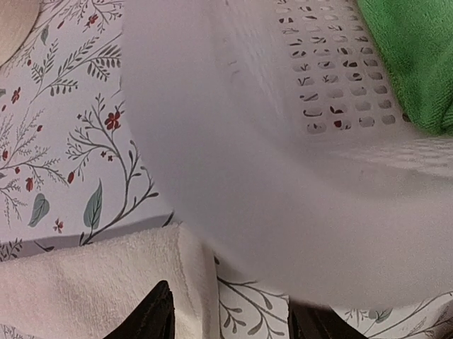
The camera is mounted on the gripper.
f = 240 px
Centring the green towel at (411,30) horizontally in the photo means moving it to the left.
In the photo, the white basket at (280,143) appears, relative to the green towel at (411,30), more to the left.
